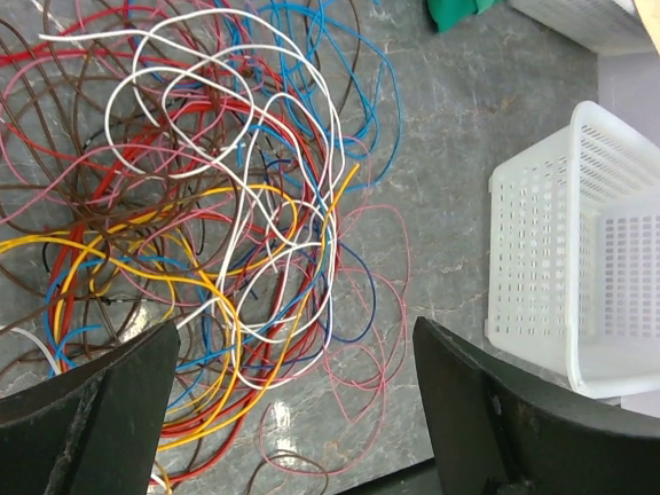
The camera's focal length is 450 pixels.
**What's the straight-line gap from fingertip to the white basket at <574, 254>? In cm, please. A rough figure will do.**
The white basket at <574, 254> is 32 cm away.

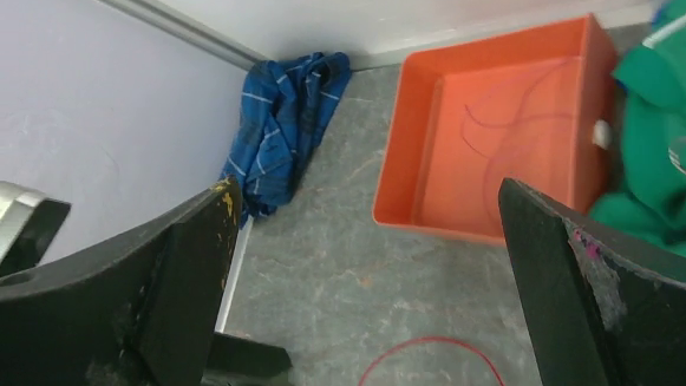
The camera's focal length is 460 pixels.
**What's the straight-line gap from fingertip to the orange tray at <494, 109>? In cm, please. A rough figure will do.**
The orange tray is 34 cm away.

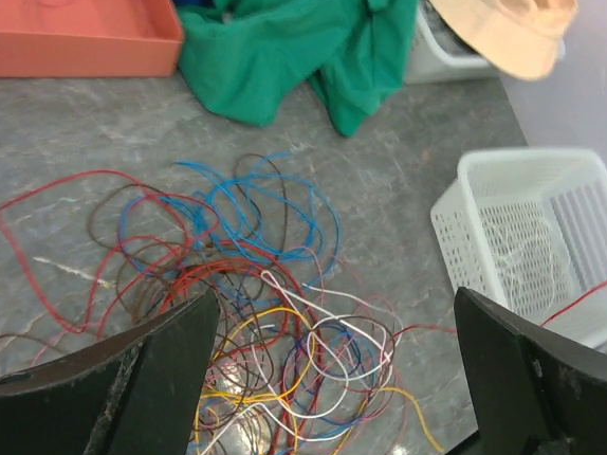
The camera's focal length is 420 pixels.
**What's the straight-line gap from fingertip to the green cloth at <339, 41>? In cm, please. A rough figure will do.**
The green cloth is 43 cm away.

